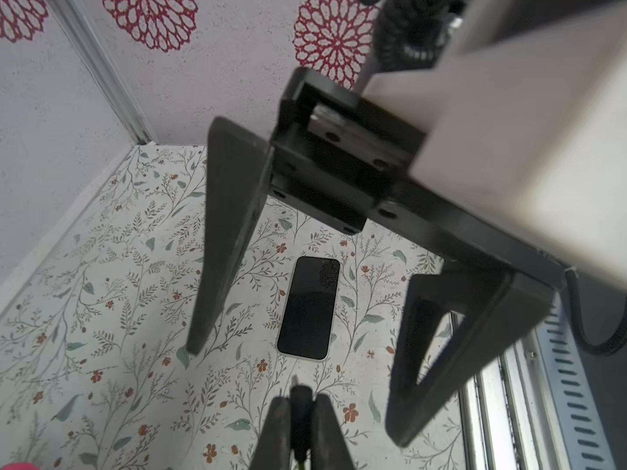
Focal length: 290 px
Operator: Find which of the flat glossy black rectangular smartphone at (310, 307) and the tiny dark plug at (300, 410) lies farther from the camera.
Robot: the flat glossy black rectangular smartphone
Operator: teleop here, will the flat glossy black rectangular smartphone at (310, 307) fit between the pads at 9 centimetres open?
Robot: yes
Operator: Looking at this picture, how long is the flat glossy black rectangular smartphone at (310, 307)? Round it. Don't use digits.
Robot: fifteen centimetres
